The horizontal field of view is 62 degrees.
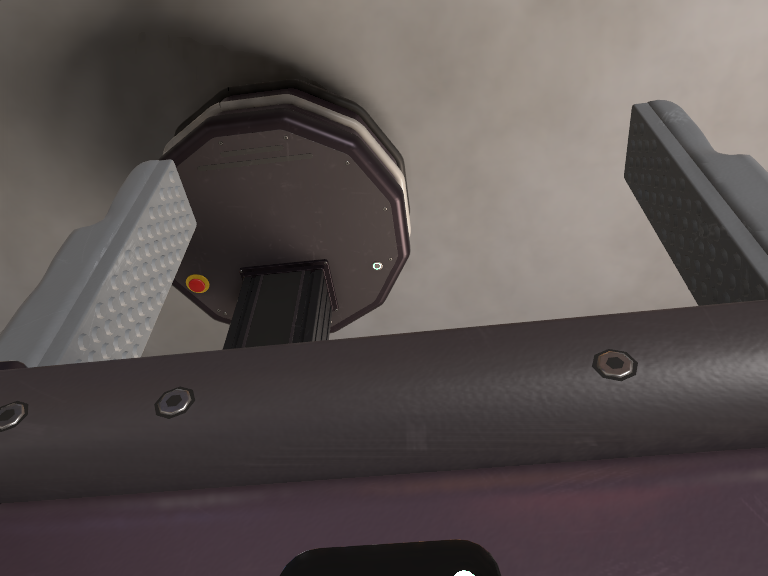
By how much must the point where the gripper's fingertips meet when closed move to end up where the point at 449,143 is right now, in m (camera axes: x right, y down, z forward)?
(0.139, -0.286, 1.242)

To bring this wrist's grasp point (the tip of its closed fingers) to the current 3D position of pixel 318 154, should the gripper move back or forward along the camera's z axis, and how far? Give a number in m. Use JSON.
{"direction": "forward", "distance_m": 0.978}

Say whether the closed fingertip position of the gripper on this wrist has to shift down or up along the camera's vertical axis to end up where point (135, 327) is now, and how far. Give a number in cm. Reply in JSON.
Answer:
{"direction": "down", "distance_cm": 3.8}

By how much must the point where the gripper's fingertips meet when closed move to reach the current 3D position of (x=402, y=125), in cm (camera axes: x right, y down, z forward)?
(3.6, -31.9, 121.7)

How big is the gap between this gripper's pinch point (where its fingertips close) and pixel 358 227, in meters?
1.076

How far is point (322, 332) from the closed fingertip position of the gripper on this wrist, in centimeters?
106.3

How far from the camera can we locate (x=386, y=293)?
133.5 cm

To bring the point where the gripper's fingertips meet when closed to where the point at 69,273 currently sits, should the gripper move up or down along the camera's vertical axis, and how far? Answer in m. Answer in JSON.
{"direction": "down", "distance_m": 0.027}

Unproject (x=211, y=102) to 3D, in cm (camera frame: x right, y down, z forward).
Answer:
(-33.6, -36.1, 124.8)

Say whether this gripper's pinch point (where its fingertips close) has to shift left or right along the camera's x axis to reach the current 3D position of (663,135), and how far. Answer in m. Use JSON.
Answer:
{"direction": "right", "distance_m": 0.055}

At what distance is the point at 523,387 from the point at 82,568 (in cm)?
4.7

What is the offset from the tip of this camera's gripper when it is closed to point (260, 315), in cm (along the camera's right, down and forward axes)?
(-23.1, 8.1, 101.9)

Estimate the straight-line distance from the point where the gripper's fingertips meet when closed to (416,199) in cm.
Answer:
134.3

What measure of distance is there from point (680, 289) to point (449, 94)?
808 millimetres

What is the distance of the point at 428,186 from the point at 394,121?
176 mm

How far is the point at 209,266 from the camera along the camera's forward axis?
129.3cm

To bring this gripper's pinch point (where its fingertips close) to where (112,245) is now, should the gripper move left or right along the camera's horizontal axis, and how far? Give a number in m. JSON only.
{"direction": "left", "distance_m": 0.059}

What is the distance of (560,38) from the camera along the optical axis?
1.262 m

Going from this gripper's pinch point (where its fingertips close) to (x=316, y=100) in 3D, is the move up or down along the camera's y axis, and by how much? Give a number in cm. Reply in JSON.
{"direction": "up", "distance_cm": 32.9}

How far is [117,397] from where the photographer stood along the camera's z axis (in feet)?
0.253
